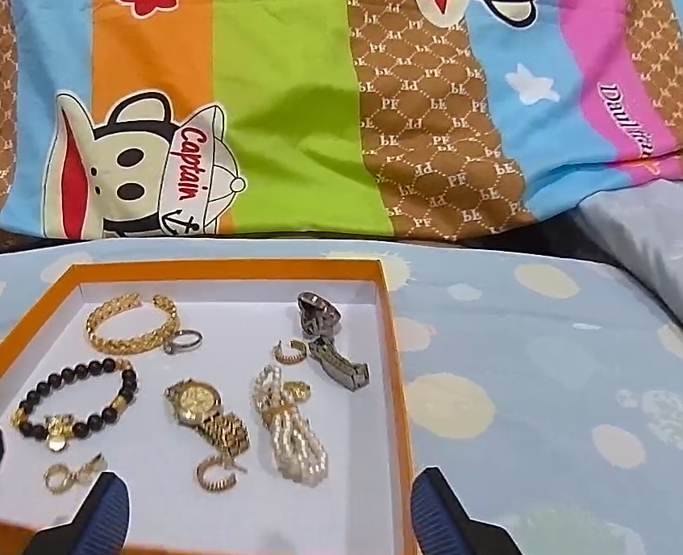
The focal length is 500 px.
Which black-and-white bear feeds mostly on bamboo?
The giant panda
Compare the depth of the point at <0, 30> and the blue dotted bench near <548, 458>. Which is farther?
The point at <0, 30>
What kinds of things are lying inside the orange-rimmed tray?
Watches, bracelets, a ring, hoops and pearl-like strands
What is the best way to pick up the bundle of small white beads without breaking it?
Gently, without pulling the strands
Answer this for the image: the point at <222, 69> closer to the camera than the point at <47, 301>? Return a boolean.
False
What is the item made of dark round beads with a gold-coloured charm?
It is a beaded bracelet.
